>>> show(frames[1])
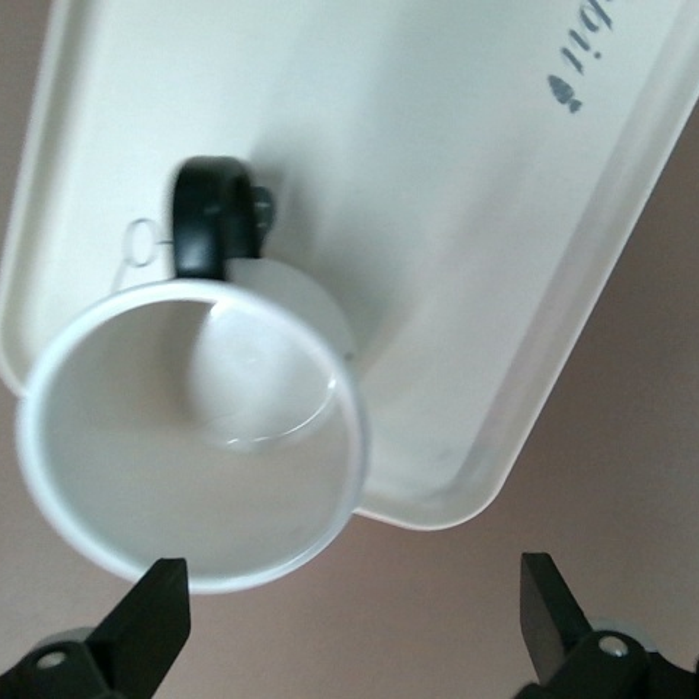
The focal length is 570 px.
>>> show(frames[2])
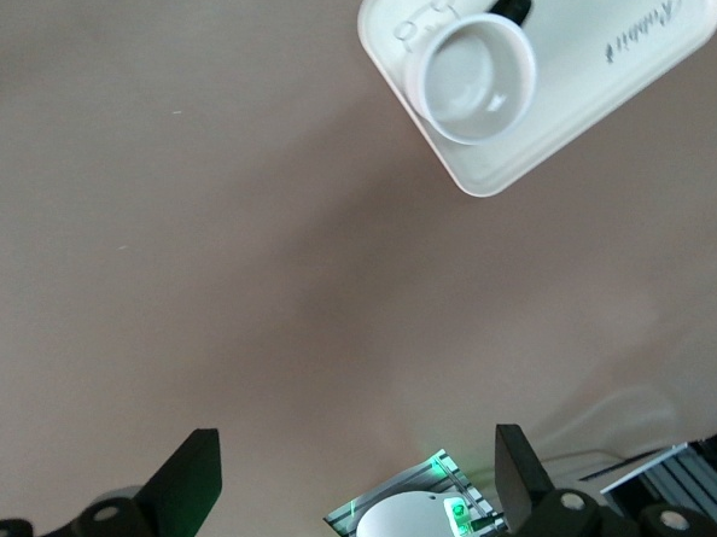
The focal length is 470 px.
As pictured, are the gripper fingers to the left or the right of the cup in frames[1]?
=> right
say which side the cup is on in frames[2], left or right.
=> right
